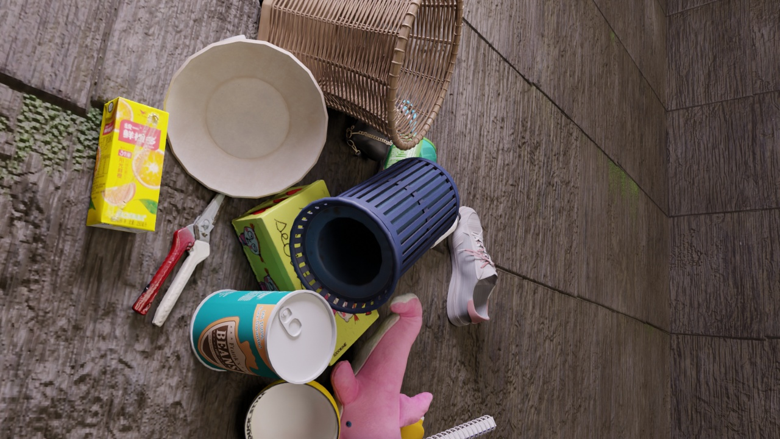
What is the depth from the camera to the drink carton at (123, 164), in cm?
59.3
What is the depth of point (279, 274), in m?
0.715
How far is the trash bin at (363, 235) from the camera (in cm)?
73.0
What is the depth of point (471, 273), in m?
1.034
